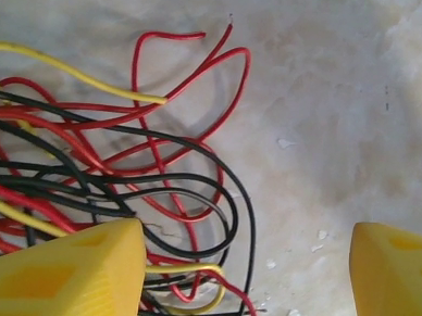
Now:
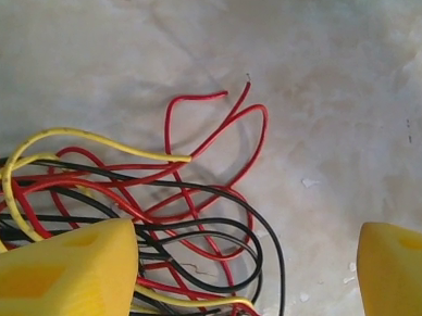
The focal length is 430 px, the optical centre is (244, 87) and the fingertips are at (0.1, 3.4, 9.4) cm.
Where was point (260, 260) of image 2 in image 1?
[235, 226]
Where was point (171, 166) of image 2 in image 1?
[137, 110]
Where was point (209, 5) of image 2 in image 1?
out of view
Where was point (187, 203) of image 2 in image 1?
[153, 155]
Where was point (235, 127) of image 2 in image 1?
[211, 74]
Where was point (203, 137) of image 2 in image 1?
[175, 82]
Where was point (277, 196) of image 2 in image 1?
[251, 154]
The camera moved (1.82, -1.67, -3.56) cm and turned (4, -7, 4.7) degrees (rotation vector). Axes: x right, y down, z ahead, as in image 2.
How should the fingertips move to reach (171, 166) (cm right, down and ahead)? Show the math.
In image 1: (137, 110)
Lens distortion: small
With the camera's turn undone = (137, 110) rotated by (-4, 7, -4.7) degrees = (194, 146)
Disparity in x = 194 - 171 = 23 px
Pixels from centre = 194 - 244 = -50 px
Depth = (focal length · move right - pixels from centre · move ahead) / disparity = (430 · 1.82 - (-50) · (-3.56)) / 23 = (782.6 - 178) / 23 = 604.6 / 23 = 26.3 cm
Right of the camera = (x - centre x) · depth / focal length = (171 - 244) · 26.3 / 430 = -4.5 cm
Down from the camera = (y - centre y) · depth / focal length = (166 - 87) · 26.3 / 430 = 4.8 cm
From the fingertips = (right, down, depth) - fingertips = (-4.5, 4.8, 26.3) - (0.1, 3.4, 9.4) = (-4.6, 1.4, 16.9) cm
Between the fingers? no
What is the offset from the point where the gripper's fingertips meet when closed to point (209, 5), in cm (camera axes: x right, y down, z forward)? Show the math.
In image 1: out of view, so can't triangulate
Depth by eye ≈ 31.0 cm
Right of the camera = (x - centre x) · depth / focal length = (209 - 244) · 31.0 / 430 = -2.5 cm
Down from the camera = (y - centre y) · depth / focal length = (5 - 87) · 31.0 / 430 = -5.9 cm
From the fingertips = (right, down, depth) - fingertips = (-2.5, -5.9, 31.0) - (0.1, 3.4, 9.4) = (-2.6, -9.3, 21.6) cm
Between the fingers? no
